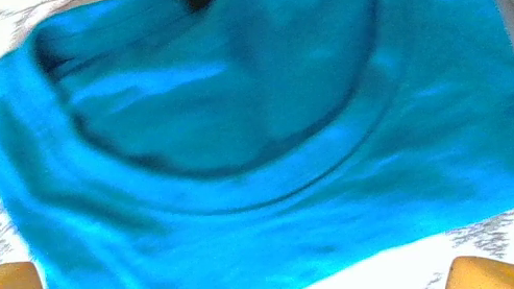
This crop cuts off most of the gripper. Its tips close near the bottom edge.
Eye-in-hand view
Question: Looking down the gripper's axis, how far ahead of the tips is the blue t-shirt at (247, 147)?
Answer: Close to 8 cm.

